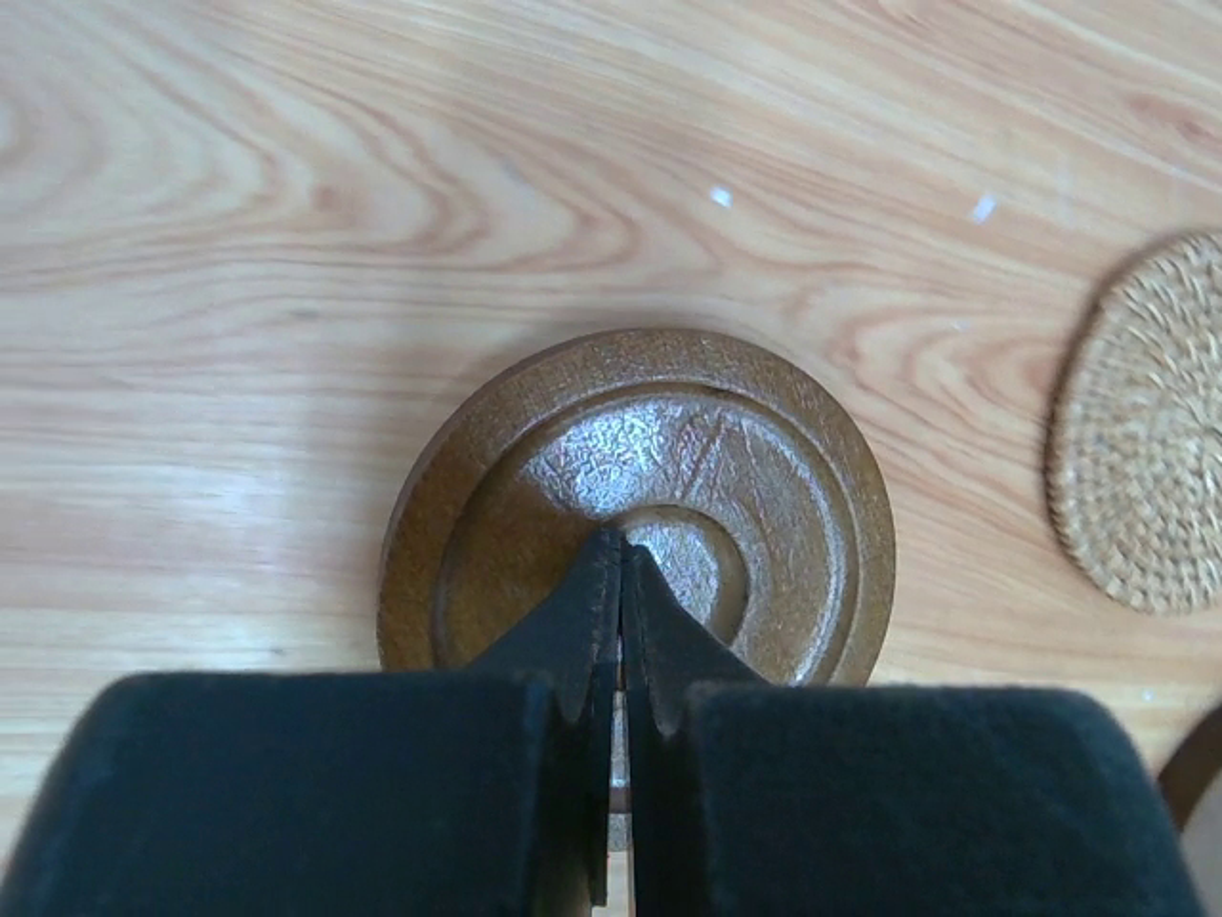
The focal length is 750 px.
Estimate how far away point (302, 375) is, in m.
0.133
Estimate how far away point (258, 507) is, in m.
0.134
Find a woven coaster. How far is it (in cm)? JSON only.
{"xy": [1135, 447], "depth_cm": 19.3}
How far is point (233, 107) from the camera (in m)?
0.122
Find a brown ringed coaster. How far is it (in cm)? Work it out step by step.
Location: (694, 440)
Edges: (402, 494), (889, 512)
Span in the image = sqrt((889 - 402)^2 + (512 - 494)^2) = 487 px
Real span ≈ 9.8 cm
Depth = focal length * real span / span in the image = 750 * 9.8 / 487 = 15.1 cm
